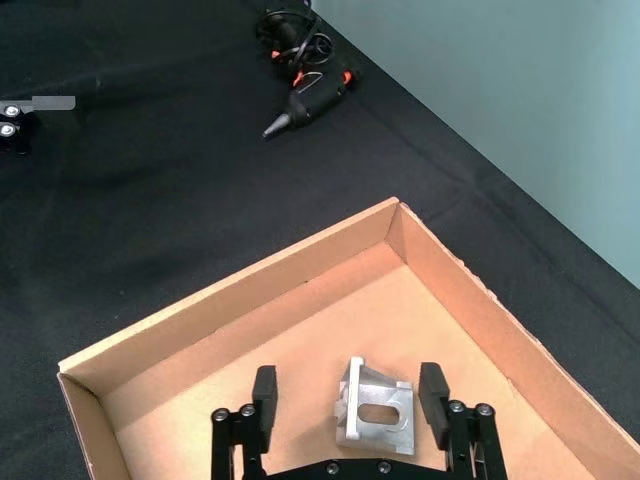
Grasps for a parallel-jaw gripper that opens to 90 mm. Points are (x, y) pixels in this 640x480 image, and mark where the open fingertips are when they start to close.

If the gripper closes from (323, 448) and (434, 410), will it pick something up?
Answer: Yes

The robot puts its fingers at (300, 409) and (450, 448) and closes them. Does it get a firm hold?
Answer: Yes

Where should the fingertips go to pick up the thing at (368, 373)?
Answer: [[316, 405], [383, 411]]

